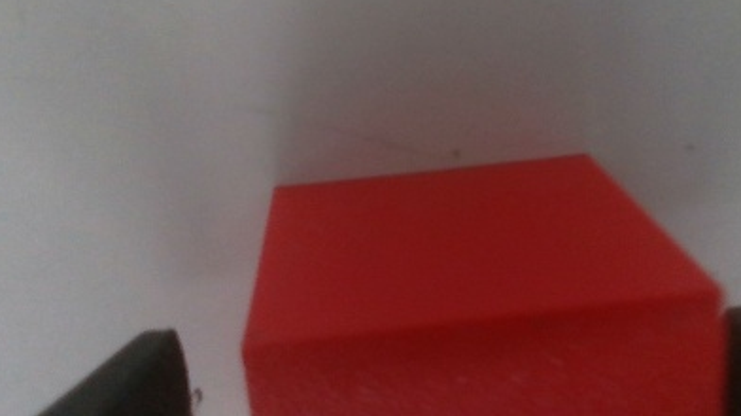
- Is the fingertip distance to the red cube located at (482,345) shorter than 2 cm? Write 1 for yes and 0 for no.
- 0
